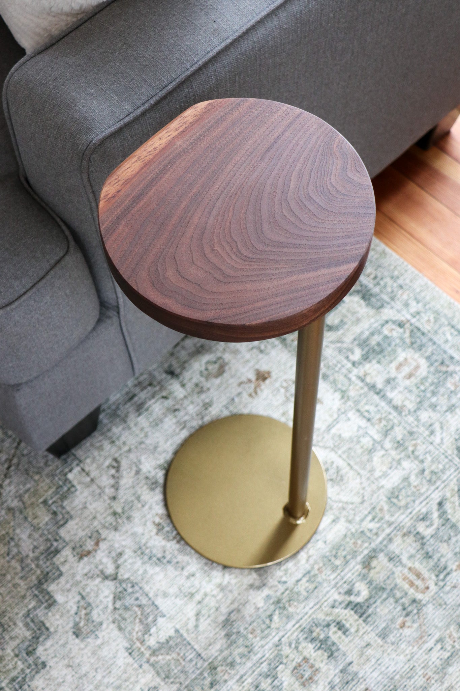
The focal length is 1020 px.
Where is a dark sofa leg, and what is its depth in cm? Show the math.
Pixel: (76, 434)
Edges: (52, 454), (100, 411)
Apparent size = √((100 - 52)² + (454 - 411)²) = 64 px
Physical size ≈ 10.9 cm
Distance from the camera = focal length × physical size / apparent size = 1020 × 10.9 / 64 = 173.7 cm
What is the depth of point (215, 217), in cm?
122.0
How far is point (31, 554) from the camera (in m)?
1.66
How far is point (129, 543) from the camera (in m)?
1.67
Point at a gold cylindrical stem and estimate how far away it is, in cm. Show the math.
Pixel: (304, 413)
Edges: (294, 518), (312, 322)
Apparent size = √((312 - 294)² + (518 - 322)²) = 197 px
Physical size ≈ 27.6 cm
Distance from the camera = focal length × physical size / apparent size = 1020 × 27.6 / 197 = 142.9 cm
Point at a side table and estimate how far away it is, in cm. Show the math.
Pixel: (244, 278)
Edges: (237, 102), (251, 564)
Apparent size = √((251 - 237)² + (564 - 102)²) = 462 px
Physical size ≈ 56.3 cm
Distance from the camera = focal length × physical size / apparent size = 1020 × 56.3 / 462 = 124.3 cm
